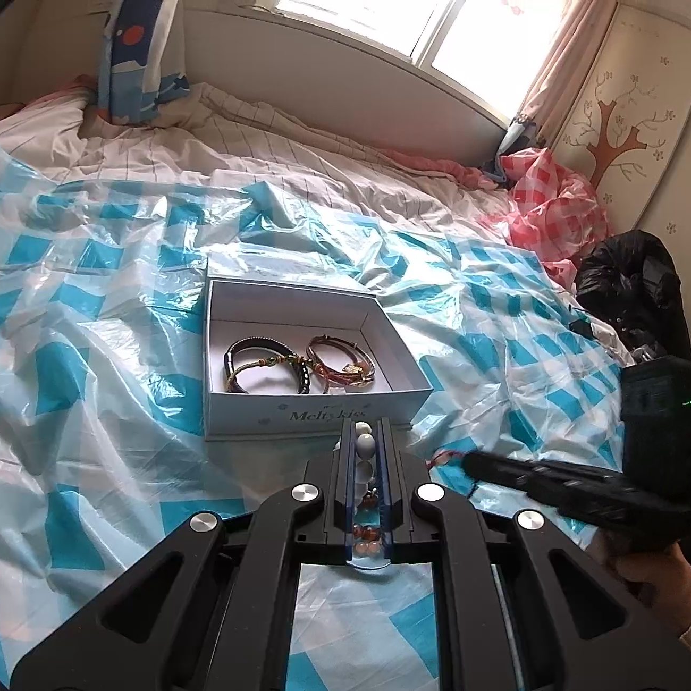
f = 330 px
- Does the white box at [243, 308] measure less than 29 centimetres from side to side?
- Yes
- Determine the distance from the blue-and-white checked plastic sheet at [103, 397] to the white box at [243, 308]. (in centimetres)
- About 16.5 centimetres
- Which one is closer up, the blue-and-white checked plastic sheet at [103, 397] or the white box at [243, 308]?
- The blue-and-white checked plastic sheet
